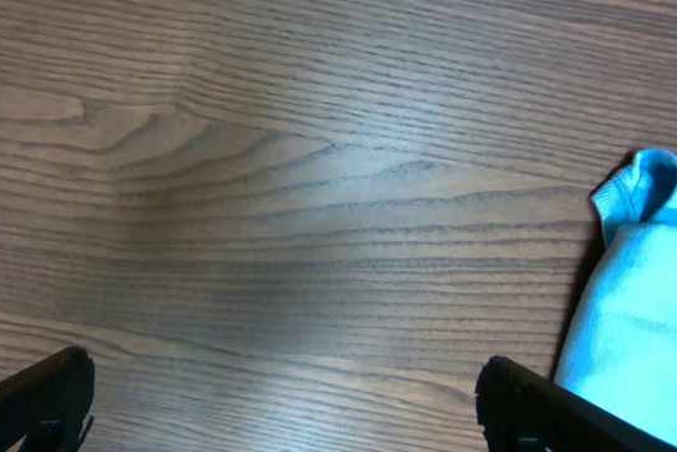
Left or right of the claw is the blue cloth at (622, 368)? Right
Ignoring left-right and up-down, how far ahead of the fingers along the gripper's pointing direction is the blue cloth at (622, 368)? About 89 millimetres
